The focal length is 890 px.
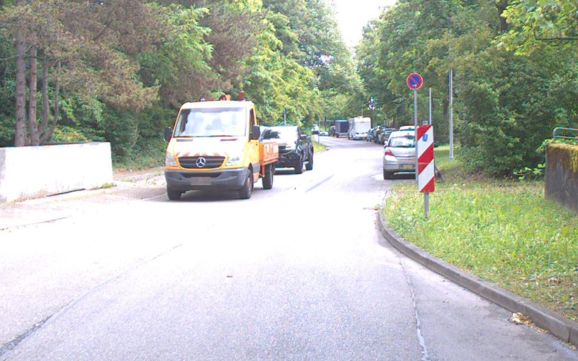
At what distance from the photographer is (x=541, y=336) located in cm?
673

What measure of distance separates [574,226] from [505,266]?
11.3 ft

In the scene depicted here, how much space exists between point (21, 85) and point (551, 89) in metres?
14.6

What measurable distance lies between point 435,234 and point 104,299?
5189mm

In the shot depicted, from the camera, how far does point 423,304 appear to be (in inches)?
316

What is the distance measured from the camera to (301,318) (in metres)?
7.47

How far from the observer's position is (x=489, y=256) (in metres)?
9.89

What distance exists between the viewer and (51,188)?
19.6 meters

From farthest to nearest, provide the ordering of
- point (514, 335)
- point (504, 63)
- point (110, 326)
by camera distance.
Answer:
1. point (504, 63)
2. point (110, 326)
3. point (514, 335)

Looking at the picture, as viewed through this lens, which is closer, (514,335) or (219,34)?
(514,335)

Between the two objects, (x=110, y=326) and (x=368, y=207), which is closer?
(x=110, y=326)

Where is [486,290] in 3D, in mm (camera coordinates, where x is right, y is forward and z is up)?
(1865, 8323, -987)

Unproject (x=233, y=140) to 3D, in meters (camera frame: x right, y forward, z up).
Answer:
(-1.31, 21.30, 0.91)

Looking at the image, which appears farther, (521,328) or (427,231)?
(427,231)

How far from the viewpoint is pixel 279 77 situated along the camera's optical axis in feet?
175

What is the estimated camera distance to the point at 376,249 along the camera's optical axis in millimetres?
12076

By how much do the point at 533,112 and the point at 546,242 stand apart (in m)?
15.3

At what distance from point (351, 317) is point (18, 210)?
1095 cm

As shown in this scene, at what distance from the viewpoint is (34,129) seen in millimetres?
25545

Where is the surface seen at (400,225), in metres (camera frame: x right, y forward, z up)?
(1.65, 12.99, -0.63)

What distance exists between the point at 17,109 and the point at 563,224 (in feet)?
68.8

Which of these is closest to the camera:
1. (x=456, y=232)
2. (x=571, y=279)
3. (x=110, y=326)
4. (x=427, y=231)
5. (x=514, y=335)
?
(x=514, y=335)

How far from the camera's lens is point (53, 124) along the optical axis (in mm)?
29902
